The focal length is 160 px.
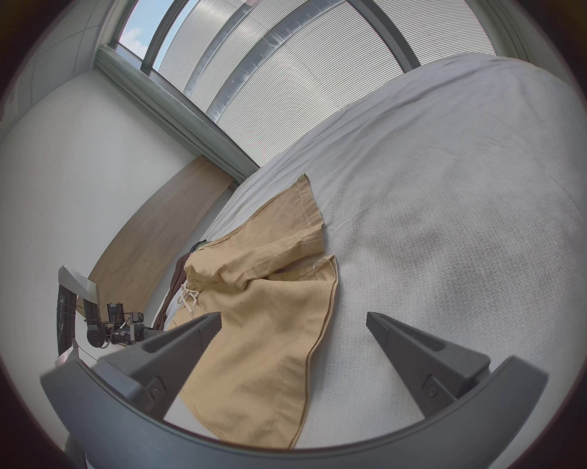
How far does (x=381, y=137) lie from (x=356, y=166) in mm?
84

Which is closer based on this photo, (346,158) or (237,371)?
(237,371)

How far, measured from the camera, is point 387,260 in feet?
0.357

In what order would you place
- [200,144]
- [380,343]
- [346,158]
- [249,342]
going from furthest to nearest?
[200,144] > [346,158] > [249,342] > [380,343]

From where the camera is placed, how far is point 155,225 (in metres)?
0.841

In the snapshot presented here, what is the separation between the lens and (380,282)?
102mm

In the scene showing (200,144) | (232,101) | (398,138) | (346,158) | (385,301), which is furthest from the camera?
(200,144)

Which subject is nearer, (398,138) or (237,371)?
(237,371)

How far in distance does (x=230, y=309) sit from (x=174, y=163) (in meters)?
1.476

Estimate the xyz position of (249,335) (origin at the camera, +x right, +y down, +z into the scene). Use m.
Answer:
(-0.048, 0.113, 0.157)

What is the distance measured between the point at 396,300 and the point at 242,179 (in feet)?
4.930

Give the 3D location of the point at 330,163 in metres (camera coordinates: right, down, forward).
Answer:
(0.078, -0.145, 0.302)

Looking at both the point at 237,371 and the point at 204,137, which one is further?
the point at 204,137

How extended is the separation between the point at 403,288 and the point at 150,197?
4.421 ft

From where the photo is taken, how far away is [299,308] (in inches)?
5.11

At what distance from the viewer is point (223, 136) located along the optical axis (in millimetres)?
1154

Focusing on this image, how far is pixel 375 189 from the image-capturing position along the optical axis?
0.164m

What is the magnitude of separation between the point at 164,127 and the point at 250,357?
1.821 meters

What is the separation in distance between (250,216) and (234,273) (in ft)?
0.814

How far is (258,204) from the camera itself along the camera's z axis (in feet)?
1.573

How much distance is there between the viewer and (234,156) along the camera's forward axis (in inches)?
47.85

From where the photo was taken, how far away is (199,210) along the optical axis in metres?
1.102

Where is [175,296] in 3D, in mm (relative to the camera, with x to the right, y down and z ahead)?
(-387, 203, 431)
